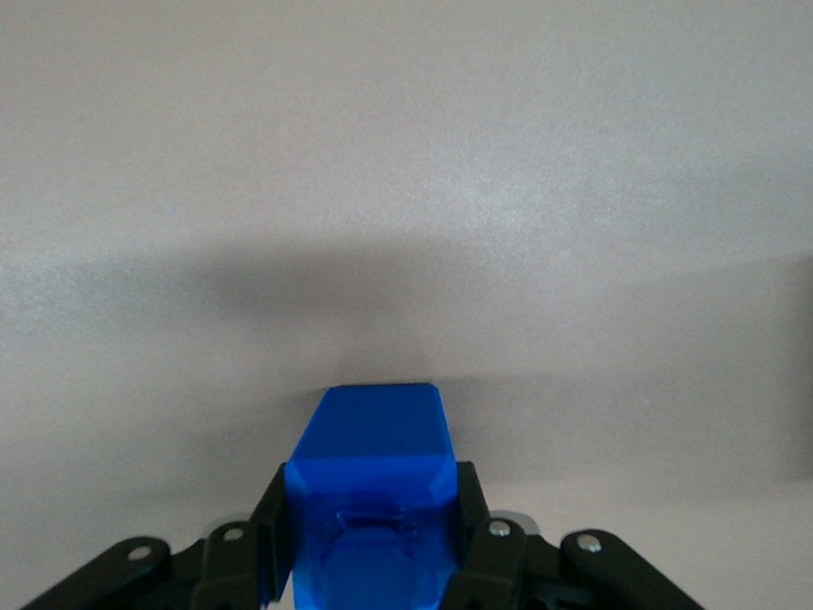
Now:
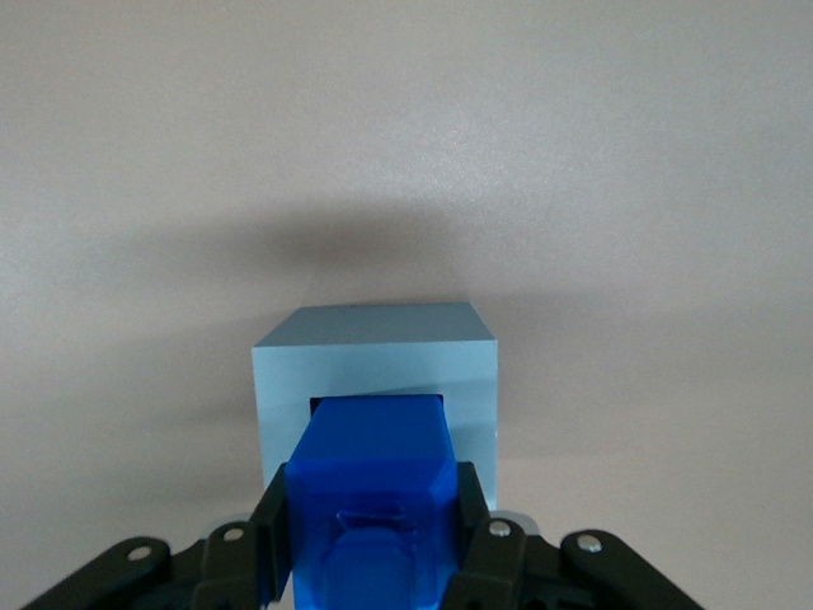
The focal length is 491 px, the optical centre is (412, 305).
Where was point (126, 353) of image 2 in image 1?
[628, 299]
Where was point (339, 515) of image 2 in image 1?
moved
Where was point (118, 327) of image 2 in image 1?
[624, 262]
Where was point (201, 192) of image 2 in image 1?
[758, 84]
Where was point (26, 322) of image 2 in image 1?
[503, 255]
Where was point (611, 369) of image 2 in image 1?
out of view
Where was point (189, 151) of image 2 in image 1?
[751, 29]
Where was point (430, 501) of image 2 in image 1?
moved
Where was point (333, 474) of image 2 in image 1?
moved
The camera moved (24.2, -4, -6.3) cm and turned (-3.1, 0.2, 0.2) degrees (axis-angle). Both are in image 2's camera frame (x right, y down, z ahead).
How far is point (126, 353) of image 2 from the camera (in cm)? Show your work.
Same point in image 1: (628, 299)
Lens distortion: small
Without the rotation = (628, 299) rotated by (3.1, -0.2, -0.2) degrees = (626, 272)
Parallax in x = 626 - 126 = 500 px
Pixels from centre = 626 - 412 = 214 px
Depth = (focal length × move right - pixels from centre × move ahead) / parallax = (491 × 24.2 - 214 × (-6.3)) / 500 = (11882.2 - (-1348.2)) / 500 = 13230.4 / 500 = 26.5 cm
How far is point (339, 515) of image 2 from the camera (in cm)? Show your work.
Same point in image 1: it moved, so can't triangulate
Depth by eye ≈ 12.7 cm
